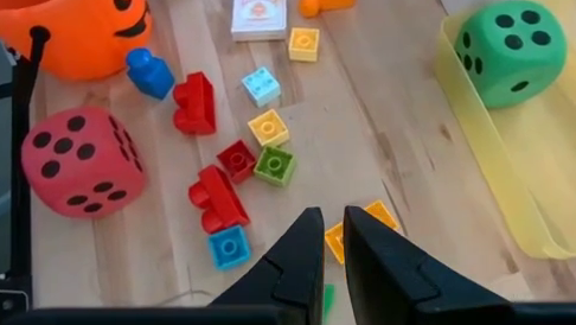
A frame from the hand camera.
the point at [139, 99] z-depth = 45.9 cm
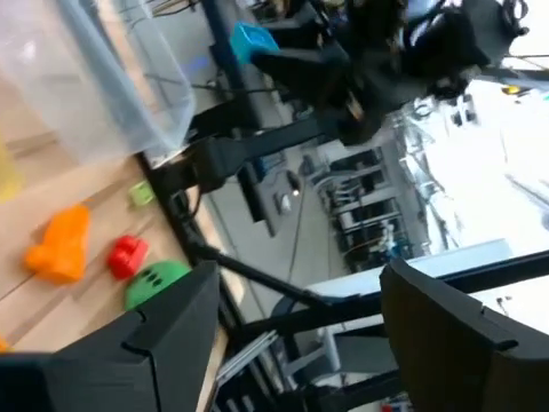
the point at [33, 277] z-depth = 39.8 cm
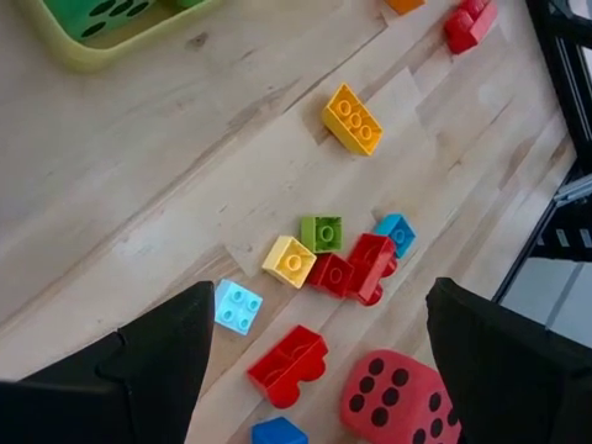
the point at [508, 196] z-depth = 55.2 cm
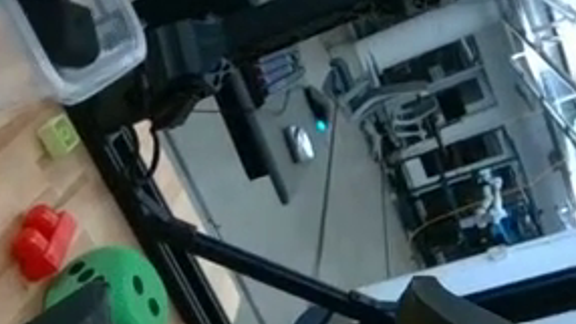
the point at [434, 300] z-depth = 9.8 cm
